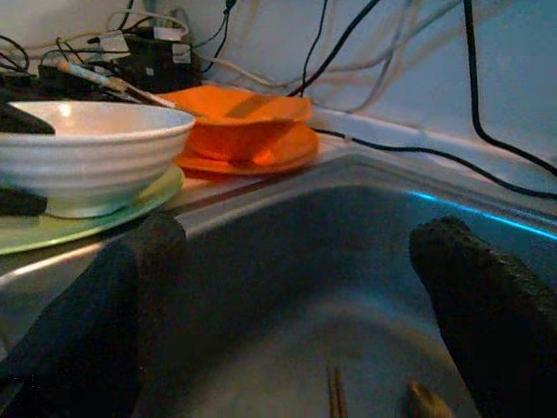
(1) Who is nearer to the camera, the bowl at (91, 152) or the orange dish at (239, 131)?
(A) the bowl
(B) the orange dish
Solution: A
(2) The spot at (531, 209) vs the spot at (110, 178), which is nearer the lens?
(A) the spot at (110, 178)
(B) the spot at (531, 209)
Solution: A
(3) Distance, the bowl at (91, 152) to the orange dish at (239, 131)?
(A) 116 millimeters
(B) 174 millimeters
(C) 262 millimeters
Solution: B
(4) How far away does the spot at (35, 131) sit from the point where this was shot?
(A) 396 millimeters
(B) 200 millimeters
Solution: B
(5) From this vantage point, how far off is the spot at (342, 179)?
(A) 219 millimeters
(B) 395 millimeters
Solution: B
(6) Looking at this photo, what's the depth of the spot at (399, 78)?
(A) 458 millimeters
(B) 684 millimeters
Solution: A
(7) delta depth the spot at (177, 84) vs the spot at (309, 223)?
(A) 123 millimeters
(B) 196 millimeters
(C) 312 millimeters
Solution: C
